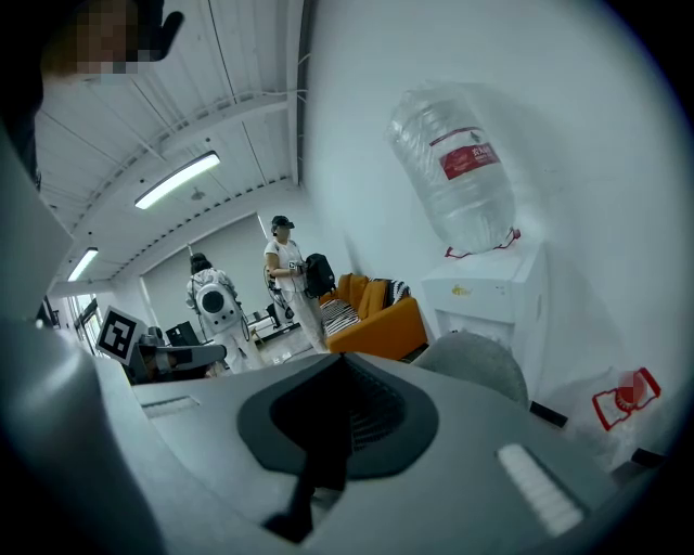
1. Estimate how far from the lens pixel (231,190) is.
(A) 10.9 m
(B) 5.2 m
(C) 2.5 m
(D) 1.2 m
(C)
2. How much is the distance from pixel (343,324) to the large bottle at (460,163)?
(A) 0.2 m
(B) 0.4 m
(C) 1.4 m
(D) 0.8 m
(C)
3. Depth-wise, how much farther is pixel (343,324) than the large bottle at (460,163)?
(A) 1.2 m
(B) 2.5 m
(A)
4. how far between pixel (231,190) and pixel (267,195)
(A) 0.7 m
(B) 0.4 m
(A)
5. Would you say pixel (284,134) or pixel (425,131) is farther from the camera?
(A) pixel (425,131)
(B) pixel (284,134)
(B)
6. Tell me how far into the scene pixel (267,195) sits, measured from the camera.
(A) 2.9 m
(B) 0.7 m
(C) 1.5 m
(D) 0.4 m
(A)
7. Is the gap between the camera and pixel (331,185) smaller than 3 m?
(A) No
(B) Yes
(B)
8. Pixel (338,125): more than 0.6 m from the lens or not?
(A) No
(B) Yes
(B)
